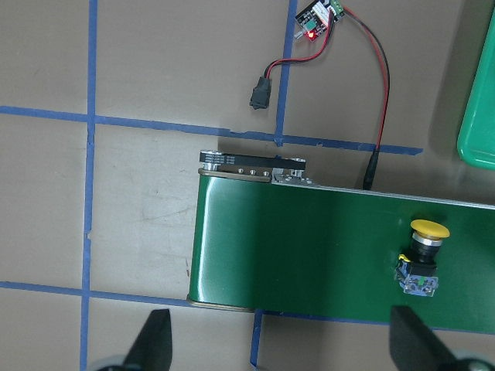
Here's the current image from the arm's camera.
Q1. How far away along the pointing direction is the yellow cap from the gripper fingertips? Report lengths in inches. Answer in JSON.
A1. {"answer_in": 9.0}

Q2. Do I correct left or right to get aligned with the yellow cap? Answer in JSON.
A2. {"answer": "right"}

